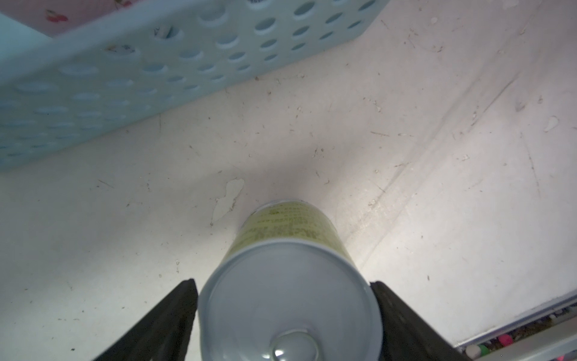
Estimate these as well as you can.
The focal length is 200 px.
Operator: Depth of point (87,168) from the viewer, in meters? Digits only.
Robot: 0.139
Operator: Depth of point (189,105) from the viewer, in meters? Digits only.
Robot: 0.131
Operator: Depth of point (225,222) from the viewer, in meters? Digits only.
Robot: 0.141
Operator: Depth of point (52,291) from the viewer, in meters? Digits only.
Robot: 0.152
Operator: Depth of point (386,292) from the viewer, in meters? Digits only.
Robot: 0.087
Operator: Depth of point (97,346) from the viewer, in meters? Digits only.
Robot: 0.157
